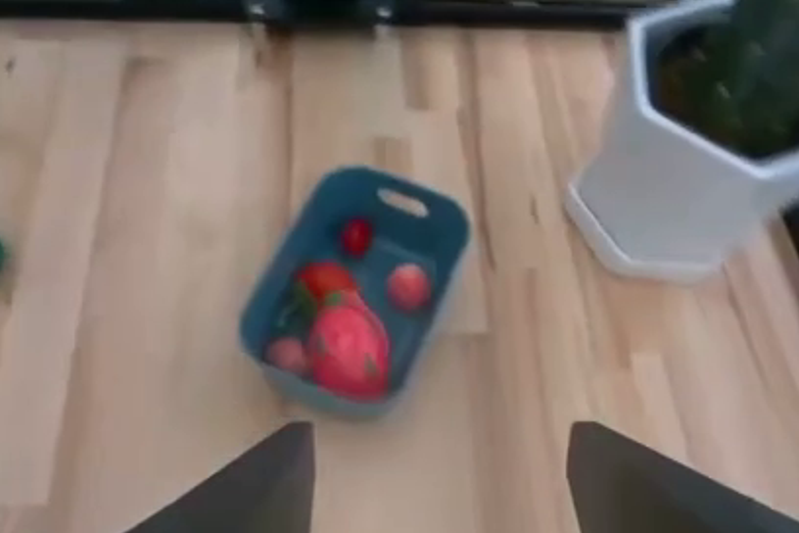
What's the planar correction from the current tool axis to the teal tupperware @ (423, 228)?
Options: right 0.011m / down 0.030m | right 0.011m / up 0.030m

right 0.011m / down 0.030m

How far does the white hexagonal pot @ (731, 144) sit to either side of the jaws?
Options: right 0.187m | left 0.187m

right 0.187m

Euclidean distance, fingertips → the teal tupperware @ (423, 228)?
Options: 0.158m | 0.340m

0.340m

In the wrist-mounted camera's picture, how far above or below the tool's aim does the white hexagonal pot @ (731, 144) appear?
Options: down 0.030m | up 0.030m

up 0.030m

